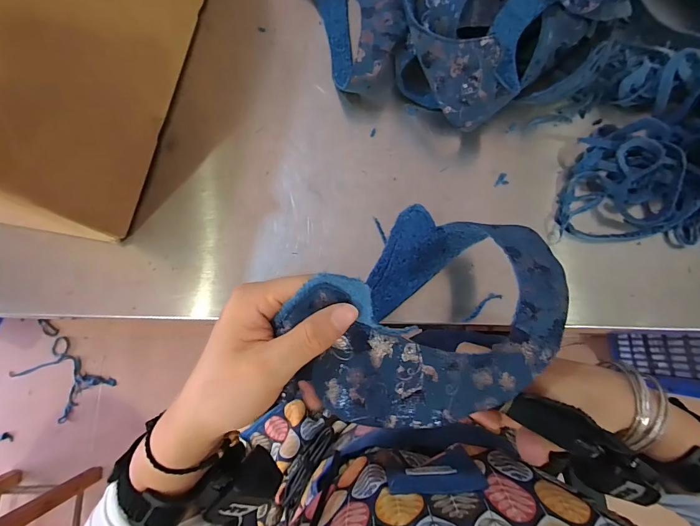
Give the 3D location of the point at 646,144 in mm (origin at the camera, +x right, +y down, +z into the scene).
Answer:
(292, -117, 346)

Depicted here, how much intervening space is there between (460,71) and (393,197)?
12.6 cm

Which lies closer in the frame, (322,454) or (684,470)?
(684,470)

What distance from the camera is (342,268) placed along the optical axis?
34.7 centimetres

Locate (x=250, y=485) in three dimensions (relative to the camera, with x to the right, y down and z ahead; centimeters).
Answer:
(-6.9, 15.3, 24.0)

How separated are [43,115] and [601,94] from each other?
20.05 inches

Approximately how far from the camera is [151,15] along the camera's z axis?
0.333m

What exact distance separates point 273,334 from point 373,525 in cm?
16.3

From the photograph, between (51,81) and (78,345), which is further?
(78,345)

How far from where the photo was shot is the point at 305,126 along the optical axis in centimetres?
38.1

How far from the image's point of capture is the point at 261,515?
50.4 centimetres

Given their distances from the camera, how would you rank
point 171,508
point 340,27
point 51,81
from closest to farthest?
point 171,508 < point 51,81 < point 340,27

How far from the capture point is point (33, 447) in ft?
3.655

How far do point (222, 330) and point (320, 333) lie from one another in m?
0.057

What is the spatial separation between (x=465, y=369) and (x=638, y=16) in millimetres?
475

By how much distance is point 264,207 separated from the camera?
14.34 inches

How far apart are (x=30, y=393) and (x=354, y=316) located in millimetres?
1455

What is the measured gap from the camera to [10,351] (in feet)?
3.793

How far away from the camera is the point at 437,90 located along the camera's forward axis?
13.34 inches

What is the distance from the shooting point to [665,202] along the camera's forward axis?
356 mm

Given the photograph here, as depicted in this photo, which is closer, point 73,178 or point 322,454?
point 73,178

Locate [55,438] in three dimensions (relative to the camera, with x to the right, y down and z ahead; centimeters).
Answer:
(-93.8, 55.9, 111.7)

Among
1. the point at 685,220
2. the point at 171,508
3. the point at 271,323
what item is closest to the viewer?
the point at 271,323
